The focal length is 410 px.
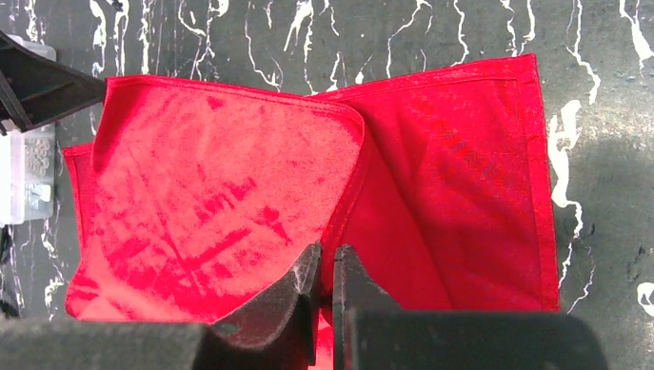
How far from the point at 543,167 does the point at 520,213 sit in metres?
0.026

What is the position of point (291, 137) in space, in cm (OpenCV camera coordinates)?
(-2.4, -3.3, 29.6)

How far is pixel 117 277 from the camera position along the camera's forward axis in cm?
43.2

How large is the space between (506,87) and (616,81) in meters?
0.049

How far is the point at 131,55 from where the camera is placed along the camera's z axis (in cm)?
39.4

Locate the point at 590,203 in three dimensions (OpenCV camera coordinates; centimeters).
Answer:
(12.9, 0.9, 19.4)

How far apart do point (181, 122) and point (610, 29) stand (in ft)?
1.008

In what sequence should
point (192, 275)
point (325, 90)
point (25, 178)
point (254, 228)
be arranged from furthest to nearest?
point (25, 178) → point (192, 275) → point (254, 228) → point (325, 90)

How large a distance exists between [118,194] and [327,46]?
27.4cm

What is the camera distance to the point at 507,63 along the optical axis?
211mm

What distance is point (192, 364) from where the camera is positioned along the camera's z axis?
1.39 inches

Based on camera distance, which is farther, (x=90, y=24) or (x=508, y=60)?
(x=90, y=24)

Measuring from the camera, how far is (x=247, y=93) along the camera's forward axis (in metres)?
0.313

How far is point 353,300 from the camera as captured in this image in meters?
0.089

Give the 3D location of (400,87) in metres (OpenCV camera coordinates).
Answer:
(0.044, -0.057, 0.245)

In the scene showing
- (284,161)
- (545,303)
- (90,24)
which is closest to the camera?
(545,303)

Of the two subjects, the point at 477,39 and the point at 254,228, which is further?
the point at 254,228

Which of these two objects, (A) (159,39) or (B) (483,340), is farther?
(A) (159,39)

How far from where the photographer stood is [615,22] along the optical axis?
7.28 inches

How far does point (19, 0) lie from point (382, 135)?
0.503m

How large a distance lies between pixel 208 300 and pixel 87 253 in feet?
0.613

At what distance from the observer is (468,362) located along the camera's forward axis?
0.030m

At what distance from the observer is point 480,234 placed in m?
0.223
